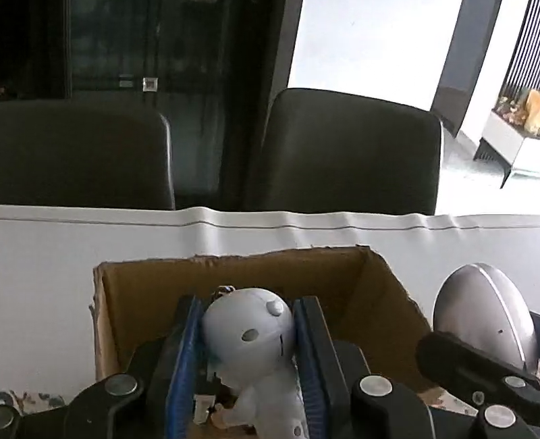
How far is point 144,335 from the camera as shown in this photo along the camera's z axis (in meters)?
0.35

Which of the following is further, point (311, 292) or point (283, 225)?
point (283, 225)

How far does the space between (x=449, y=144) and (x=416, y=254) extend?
2586 millimetres

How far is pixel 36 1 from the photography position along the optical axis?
1097mm

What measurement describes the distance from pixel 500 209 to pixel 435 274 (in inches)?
79.66

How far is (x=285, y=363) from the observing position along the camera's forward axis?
0.11 m

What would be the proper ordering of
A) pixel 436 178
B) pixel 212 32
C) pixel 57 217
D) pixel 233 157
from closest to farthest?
pixel 57 217, pixel 436 178, pixel 212 32, pixel 233 157

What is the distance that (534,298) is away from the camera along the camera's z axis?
563mm

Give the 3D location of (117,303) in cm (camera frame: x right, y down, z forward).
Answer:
(-12.3, 6.9, 31.5)

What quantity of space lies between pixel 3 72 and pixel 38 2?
4.183 ft

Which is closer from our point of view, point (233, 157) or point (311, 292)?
point (311, 292)

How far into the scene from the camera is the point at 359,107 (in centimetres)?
78.1

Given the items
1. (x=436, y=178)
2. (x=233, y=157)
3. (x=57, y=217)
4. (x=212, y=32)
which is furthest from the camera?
(x=233, y=157)

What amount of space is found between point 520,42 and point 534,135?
0.62 meters

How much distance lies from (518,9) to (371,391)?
296.5 cm

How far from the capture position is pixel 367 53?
1.34 metres

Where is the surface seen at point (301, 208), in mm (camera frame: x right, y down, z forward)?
(62, -22, 813)

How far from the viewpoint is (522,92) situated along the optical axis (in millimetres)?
2411

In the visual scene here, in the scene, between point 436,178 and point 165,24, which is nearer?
point 436,178

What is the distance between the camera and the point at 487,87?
2548 millimetres

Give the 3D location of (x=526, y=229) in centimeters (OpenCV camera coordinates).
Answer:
(51.5, 2.5, 71.7)

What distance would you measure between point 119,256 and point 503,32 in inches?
112.70

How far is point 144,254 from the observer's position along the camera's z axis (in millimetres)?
516
